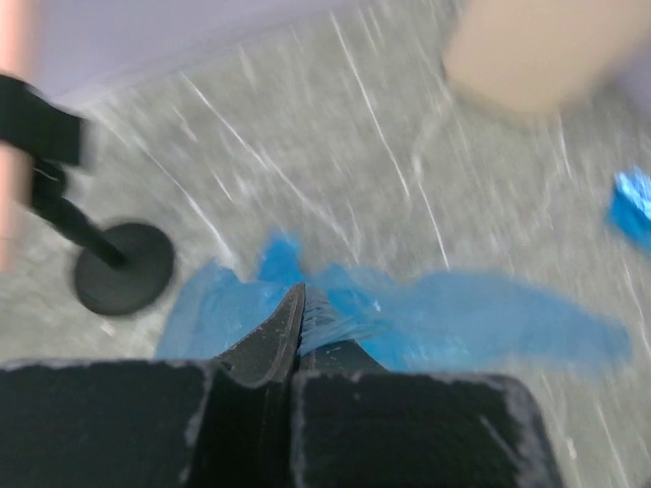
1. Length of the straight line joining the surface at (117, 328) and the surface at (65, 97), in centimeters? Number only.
31.2
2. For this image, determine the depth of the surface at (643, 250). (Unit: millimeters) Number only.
509
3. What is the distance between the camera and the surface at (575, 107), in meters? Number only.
0.582
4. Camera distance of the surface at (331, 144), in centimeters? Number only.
51.5
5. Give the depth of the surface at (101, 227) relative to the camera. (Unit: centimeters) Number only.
44.6
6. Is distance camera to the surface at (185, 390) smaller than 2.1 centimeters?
no
